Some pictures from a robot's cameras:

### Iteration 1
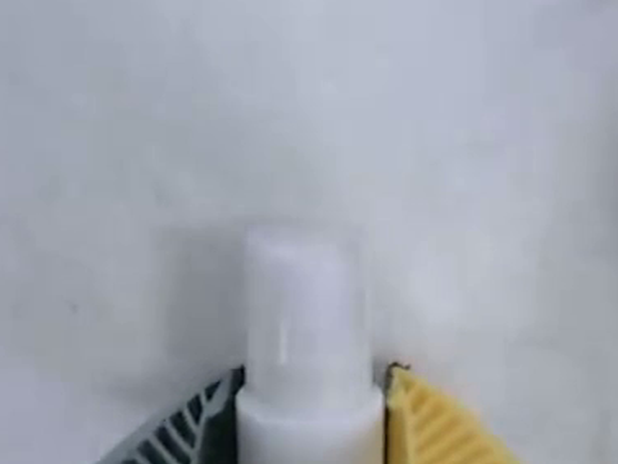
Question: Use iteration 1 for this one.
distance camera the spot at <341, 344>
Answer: About 4.2 in.


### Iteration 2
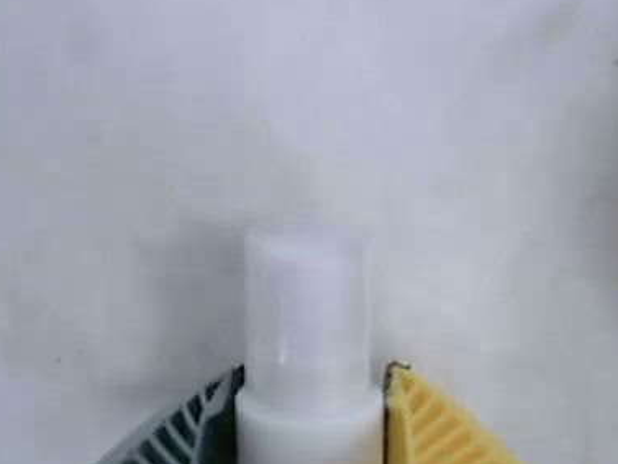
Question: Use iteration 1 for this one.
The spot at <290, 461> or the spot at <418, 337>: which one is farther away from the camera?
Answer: The spot at <418, 337>.


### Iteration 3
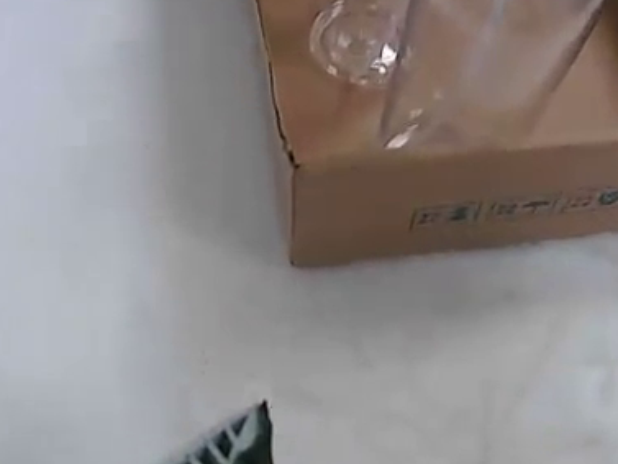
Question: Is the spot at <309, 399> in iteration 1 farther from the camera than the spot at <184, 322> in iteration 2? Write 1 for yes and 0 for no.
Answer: 0

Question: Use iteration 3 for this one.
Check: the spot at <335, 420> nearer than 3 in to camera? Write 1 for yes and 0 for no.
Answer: 0

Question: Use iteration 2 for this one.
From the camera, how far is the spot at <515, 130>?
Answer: About 4.8 in.

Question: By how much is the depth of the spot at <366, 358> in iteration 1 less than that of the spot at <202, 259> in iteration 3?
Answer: 3.8 in.

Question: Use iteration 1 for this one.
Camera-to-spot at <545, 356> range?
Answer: About 5.2 in.

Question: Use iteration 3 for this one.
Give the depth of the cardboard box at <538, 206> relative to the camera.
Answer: About 7.7 in.

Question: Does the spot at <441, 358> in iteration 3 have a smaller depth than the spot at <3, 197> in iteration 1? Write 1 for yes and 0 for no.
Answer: 0

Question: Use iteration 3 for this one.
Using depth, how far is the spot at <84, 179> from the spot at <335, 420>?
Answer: About 3.9 in.

